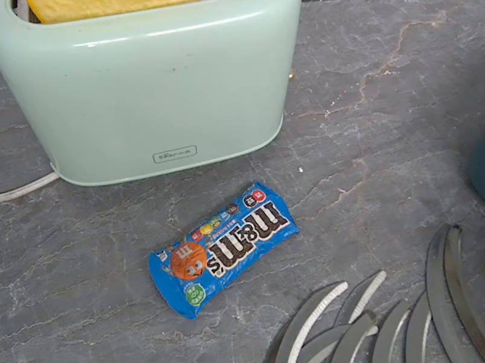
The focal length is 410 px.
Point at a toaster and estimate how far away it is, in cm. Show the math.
Location: (153, 91)
Endpoints: (3, 76), (297, 22)
Size in pixels = √((297 - 3)² + (76 - 22)²) = 299 px
True size ≈ 20.4 cm
Depth = focal length × true size / size in pixels = 410 × 20.4 / 299 = 28.0 cm
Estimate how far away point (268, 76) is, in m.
0.317
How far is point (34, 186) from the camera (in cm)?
37.8
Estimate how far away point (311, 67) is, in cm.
46.7
